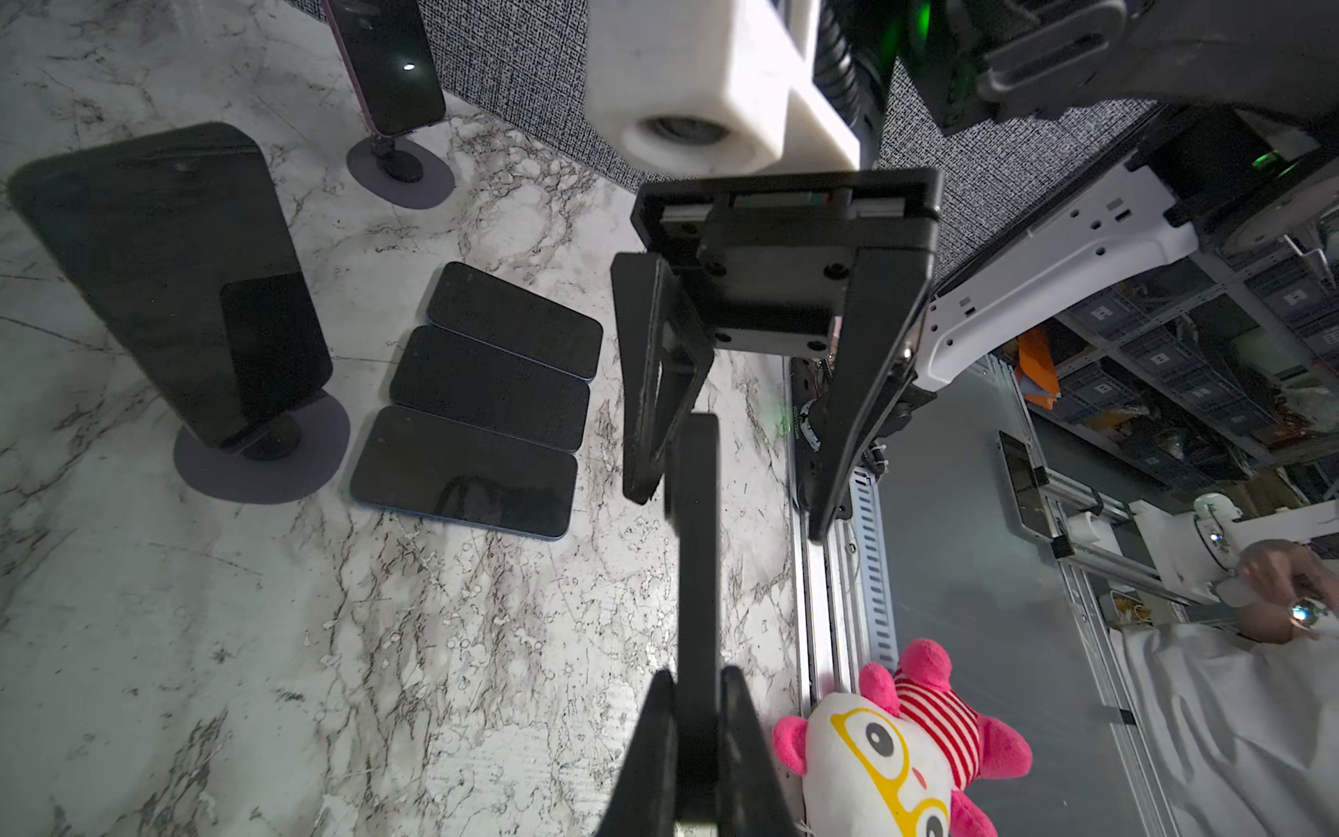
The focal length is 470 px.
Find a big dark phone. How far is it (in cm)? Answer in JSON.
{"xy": [434, 466], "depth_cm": 33.4}
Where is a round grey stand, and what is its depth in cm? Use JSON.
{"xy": [230, 478], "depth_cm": 28.4}
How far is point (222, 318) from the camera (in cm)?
20.9
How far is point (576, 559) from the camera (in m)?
0.364
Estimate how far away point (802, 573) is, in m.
0.465
